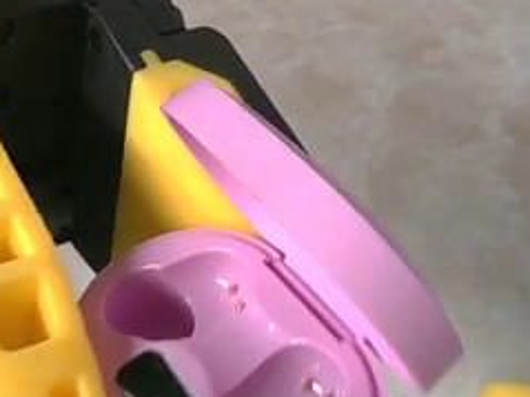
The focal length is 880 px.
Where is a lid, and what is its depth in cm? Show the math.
Position in the image: (291, 200)
Endpoints: (188, 87), (445, 369)
Apparent span = √((445 - 188)² + (369 - 87)²) = 382 px
Actual span ≈ 5.6 cm
Depth = focal length · actual span / apparent span = 880 · 5.6 / 382 = 12.9 cm
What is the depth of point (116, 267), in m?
0.141
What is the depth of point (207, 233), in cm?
13.8
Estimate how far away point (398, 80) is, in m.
0.621
